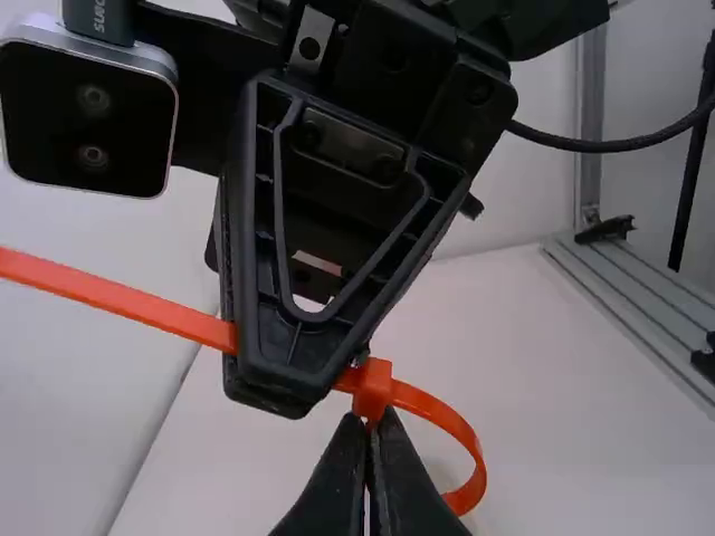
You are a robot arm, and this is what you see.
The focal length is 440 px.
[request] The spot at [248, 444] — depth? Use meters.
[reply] roughly 0.557 meters
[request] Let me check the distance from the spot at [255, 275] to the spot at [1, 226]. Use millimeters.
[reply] roughly 513 millimeters
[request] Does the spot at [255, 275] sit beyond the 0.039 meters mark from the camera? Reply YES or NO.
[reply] YES
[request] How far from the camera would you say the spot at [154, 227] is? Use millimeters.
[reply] roughly 757 millimeters
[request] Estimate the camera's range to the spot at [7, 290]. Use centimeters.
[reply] roughly 43.7 centimeters
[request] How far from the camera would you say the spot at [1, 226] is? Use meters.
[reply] roughly 0.446 meters
